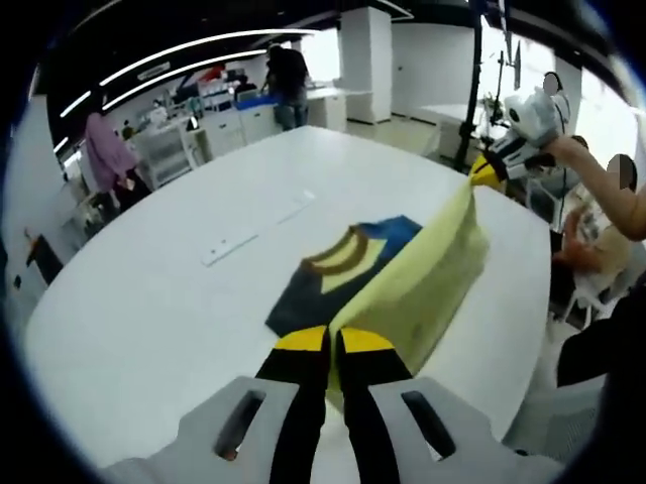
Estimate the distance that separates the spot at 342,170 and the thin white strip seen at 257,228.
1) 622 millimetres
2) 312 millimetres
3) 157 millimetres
2
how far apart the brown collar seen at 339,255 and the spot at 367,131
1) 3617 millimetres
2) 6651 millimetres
1
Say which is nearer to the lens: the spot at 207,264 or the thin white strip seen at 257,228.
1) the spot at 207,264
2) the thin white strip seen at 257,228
1
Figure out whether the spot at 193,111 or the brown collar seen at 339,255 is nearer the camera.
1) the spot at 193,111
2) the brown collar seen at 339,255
2
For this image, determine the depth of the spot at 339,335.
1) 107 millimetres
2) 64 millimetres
1
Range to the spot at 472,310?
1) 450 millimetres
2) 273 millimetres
2
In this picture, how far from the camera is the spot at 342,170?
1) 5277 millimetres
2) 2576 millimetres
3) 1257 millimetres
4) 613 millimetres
4
